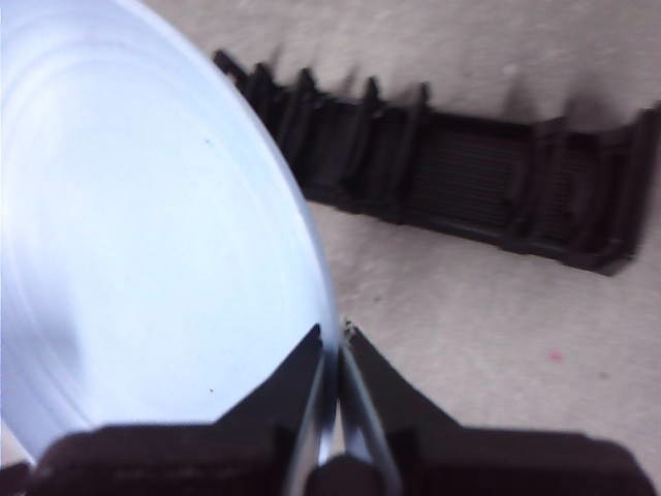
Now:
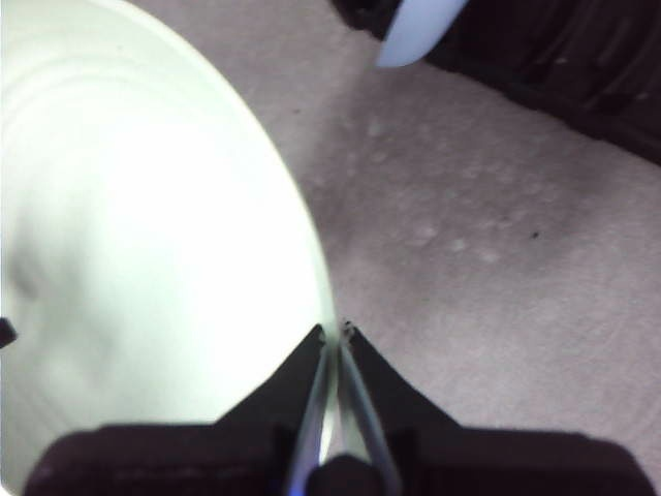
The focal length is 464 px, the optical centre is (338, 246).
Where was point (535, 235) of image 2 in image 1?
[378, 299]
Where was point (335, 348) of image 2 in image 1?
on the gripper
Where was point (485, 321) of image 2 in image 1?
hidden
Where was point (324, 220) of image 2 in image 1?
hidden
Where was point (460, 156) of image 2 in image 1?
hidden
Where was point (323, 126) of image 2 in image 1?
hidden
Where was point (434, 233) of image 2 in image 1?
hidden
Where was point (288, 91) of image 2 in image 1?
hidden
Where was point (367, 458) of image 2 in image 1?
on the gripper
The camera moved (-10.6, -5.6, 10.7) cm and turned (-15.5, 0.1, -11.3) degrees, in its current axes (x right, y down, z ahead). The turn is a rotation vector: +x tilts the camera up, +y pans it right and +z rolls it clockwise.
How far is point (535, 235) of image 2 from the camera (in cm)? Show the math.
Match in image 1: (378, 299)
Lens distortion: small
Without the rotation = (378, 299) rotated by (15.5, -0.1, 11.3) degrees = (379, 180)
Shift in x = 379 − 535 = -156 px
Pixels from centre = 379 − 338 = 41 px
Depth = (focal length × move right − pixels from centre × move ahead) ÷ shift = (464 × (-10.6) − 41 × 10.7) ÷ (-156) = (-4918.4 − 438.7) ÷ (-156) = -5357.1 ÷ (-156) = 34.3 cm
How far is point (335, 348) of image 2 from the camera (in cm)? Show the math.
Match in image 1: it moves with the camera, so can't triangulate
Depth ≈ 11.6 cm
